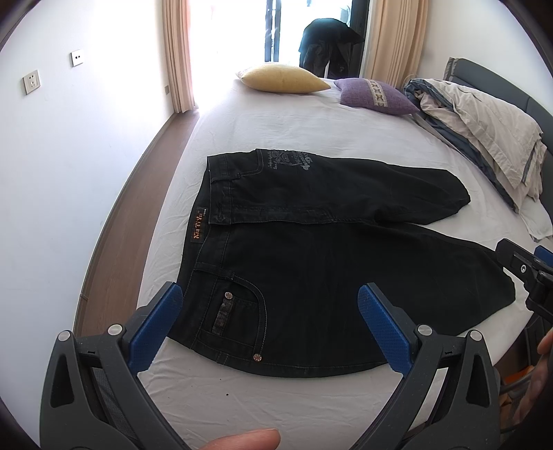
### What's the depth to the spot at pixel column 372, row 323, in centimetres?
9

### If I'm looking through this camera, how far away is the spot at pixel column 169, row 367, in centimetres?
20

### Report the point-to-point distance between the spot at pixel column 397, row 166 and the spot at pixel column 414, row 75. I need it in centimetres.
230

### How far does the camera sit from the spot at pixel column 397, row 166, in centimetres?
51

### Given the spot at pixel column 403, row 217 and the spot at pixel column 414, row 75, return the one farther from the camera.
spot at pixel column 414, row 75

